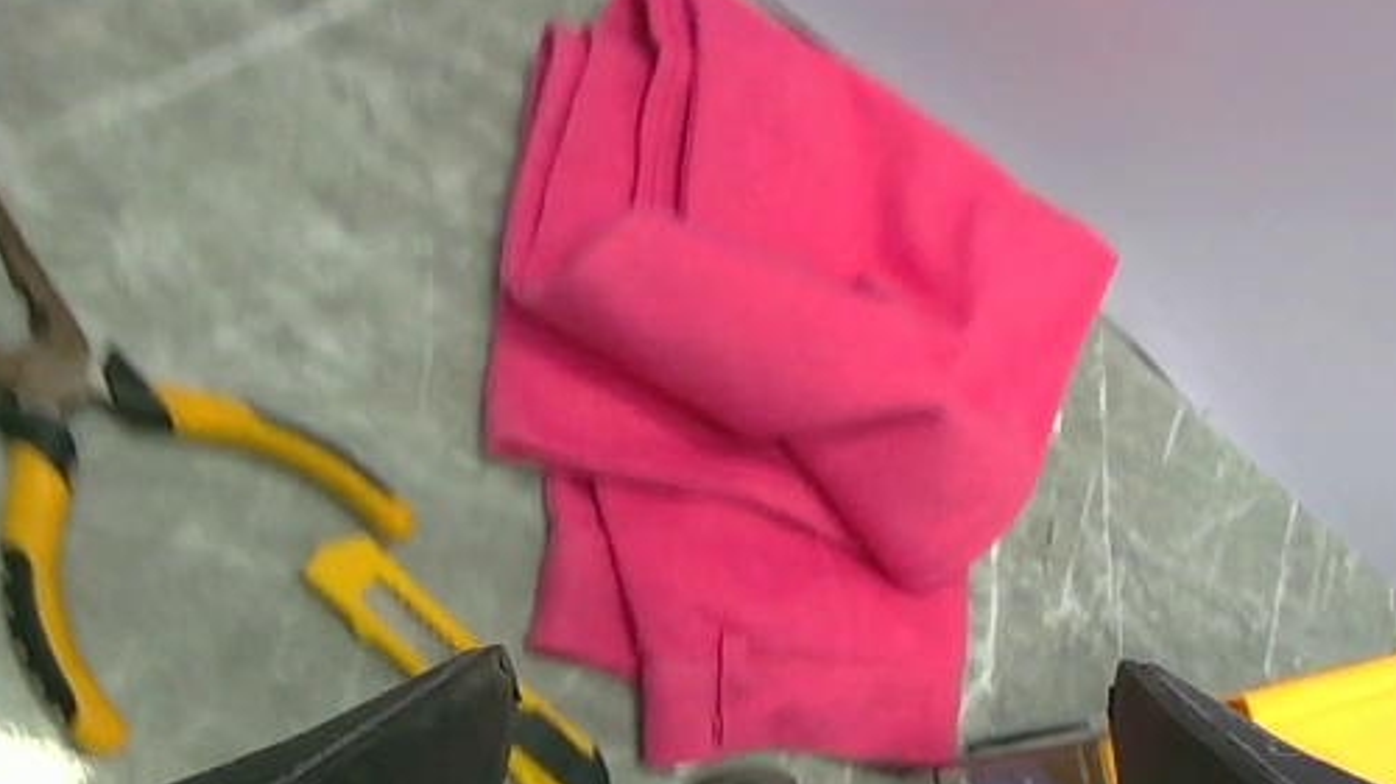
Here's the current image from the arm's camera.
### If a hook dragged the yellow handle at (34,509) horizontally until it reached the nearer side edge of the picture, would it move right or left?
left

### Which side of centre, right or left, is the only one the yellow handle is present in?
left

